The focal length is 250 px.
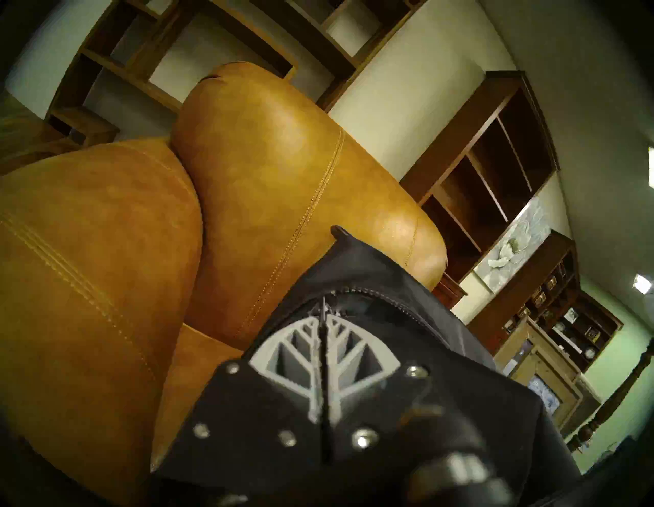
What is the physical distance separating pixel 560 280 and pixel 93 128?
4676mm

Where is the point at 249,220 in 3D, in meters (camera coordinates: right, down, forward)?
(-0.128, -0.053, 0.416)

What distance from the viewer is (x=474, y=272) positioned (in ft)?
8.254

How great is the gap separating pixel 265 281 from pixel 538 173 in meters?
2.433

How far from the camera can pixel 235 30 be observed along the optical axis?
0.993 meters

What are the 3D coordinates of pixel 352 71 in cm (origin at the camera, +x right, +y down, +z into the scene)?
(13.2, -86.1, 110.4)

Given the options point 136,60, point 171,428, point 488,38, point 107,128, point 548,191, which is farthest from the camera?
point 548,191

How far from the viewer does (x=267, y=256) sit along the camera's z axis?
42.8 centimetres

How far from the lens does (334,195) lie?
0.483 meters

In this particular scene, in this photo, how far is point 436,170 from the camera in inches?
59.12

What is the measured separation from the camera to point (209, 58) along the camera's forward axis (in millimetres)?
1111

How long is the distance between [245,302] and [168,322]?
20.0cm

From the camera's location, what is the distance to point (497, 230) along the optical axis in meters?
1.908

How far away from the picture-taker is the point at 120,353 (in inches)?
5.53

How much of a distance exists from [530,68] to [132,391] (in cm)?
256.3

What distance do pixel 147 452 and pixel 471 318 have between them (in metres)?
3.518

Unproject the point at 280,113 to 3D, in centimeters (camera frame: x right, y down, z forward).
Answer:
(-8.2, -25.6, 43.9)

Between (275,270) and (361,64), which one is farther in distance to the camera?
(361,64)

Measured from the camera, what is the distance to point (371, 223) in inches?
20.99

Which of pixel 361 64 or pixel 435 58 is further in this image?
pixel 435 58

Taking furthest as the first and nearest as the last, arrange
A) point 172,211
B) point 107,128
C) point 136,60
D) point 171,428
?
point 107,128 > point 136,60 > point 172,211 > point 171,428

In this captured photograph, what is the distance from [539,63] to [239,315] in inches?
94.23
